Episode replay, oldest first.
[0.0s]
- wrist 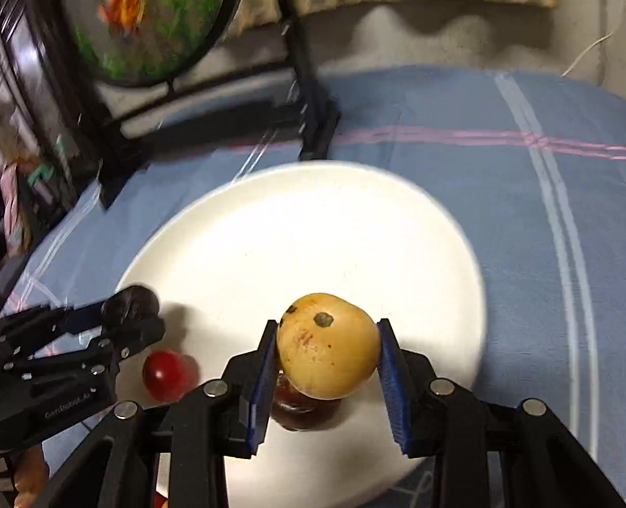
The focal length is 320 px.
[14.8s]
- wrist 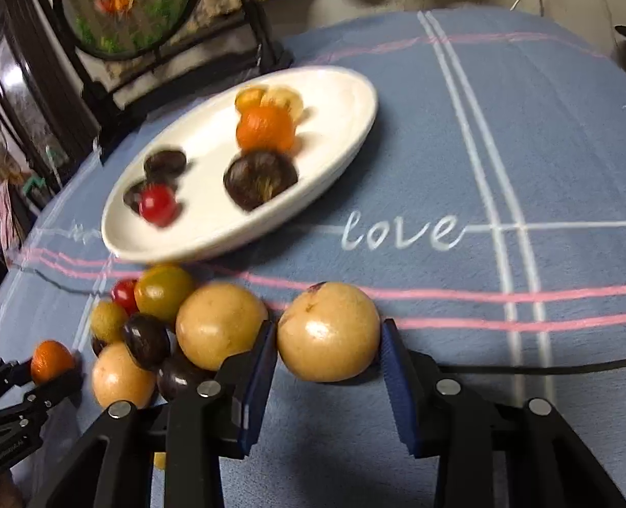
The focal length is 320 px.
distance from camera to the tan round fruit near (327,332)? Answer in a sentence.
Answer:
I'd say 4.2in.
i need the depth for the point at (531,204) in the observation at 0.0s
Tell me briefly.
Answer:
Estimated at 7.4in.
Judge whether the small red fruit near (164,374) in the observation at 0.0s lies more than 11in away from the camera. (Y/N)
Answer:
N.
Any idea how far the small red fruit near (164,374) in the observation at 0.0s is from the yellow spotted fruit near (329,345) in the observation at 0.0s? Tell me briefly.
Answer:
About 4.9in, straight-line.
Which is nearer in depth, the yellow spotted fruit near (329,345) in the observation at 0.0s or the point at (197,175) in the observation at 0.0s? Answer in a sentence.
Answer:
The yellow spotted fruit near (329,345) in the observation at 0.0s is in front.
